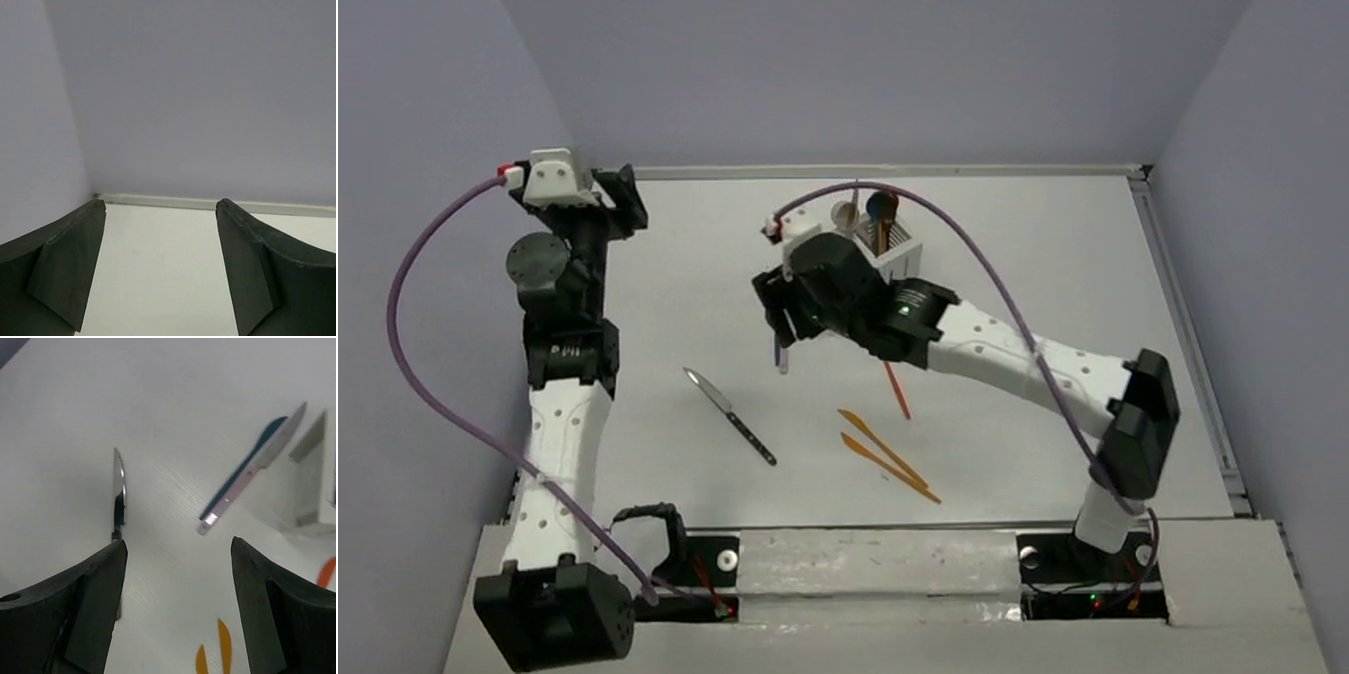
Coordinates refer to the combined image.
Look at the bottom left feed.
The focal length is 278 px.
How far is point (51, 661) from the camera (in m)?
0.07
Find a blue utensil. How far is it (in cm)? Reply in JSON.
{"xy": [271, 432], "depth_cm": 38.3}
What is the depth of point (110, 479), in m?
0.39
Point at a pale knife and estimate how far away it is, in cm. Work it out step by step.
Position in the image: (232, 495)
Edges: (201, 533), (306, 407)
Size in pixels = √((306 − 201)² + (533 − 407)²) = 164 px
Real size ≈ 23.0 cm
Distance = focal length × real size / size in pixels = 278 × 23.0 / 164 = 39.0 cm
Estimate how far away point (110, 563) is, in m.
0.12
